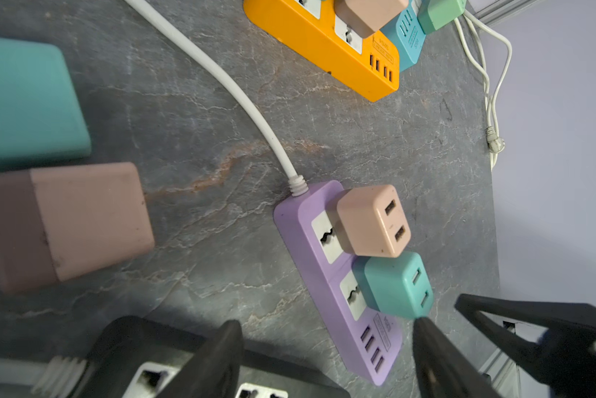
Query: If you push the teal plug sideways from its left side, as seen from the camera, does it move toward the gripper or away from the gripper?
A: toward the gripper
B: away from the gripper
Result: B: away from the gripper
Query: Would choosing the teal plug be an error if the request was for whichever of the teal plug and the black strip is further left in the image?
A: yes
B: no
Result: A: yes
